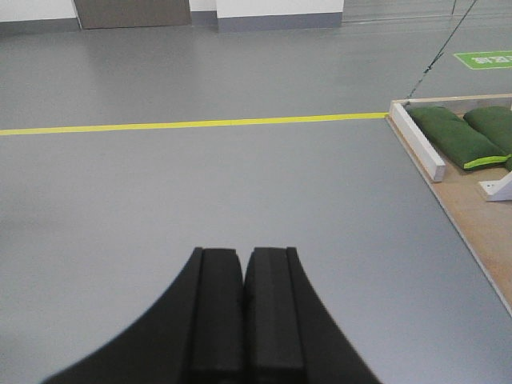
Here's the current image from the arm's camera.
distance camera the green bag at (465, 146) The green bag at (465, 146) appears at a camera distance of 152.4 centimetres.
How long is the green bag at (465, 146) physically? Measured end to end, the green bag at (465, 146) is approximately 40.1 centimetres.
